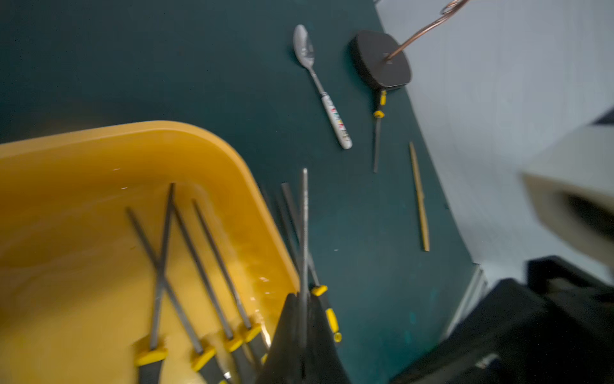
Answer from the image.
Input: My fingers need to get to the spoon at (303,48). Left or right, up or down, forward or back, by how much each? No need to be exact. Reply in plain English.
Output: Looks like 0 inches to the left, 5 inches up and 12 inches forward.
Input: need to line the fingers up with the glossy yellow plastic storage box at (77,275), which way, left or right? Reply in plain English.
Output: I'd say left.
